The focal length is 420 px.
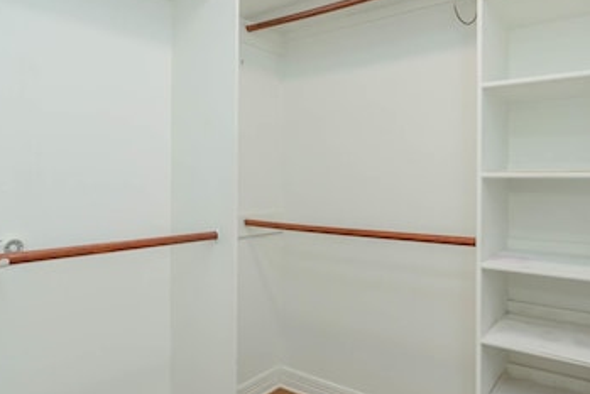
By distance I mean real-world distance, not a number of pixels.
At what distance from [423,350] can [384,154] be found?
1.03 m

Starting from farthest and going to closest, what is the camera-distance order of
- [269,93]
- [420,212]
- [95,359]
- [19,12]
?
[269,93], [420,212], [95,359], [19,12]

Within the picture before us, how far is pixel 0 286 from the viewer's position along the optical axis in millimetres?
1526

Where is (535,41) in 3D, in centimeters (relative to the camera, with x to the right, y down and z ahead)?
(103, -67, 177)

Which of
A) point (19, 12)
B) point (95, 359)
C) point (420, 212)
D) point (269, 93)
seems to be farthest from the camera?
point (269, 93)

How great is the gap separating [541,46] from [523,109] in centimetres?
27

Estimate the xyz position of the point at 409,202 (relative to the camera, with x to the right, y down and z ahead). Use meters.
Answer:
(0.60, 0.02, 2.20)

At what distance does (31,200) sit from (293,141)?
1.47 meters

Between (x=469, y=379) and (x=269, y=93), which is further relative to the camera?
(x=269, y=93)

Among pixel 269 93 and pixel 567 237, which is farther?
pixel 269 93

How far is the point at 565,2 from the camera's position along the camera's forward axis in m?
1.56

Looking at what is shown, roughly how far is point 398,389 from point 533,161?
1.34m

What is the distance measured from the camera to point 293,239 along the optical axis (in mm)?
2653

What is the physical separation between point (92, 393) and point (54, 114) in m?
1.14

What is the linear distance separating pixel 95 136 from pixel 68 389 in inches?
40.0

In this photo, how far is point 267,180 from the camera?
261cm

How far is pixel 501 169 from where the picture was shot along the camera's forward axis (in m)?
1.76

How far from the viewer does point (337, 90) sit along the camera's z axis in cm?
243

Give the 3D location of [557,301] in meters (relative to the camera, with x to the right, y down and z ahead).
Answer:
(1.09, 0.43, 1.76)

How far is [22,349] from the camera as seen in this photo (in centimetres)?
159

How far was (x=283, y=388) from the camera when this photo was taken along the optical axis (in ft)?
8.76

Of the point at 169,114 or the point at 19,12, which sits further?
the point at 169,114

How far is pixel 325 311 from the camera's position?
2.53 m
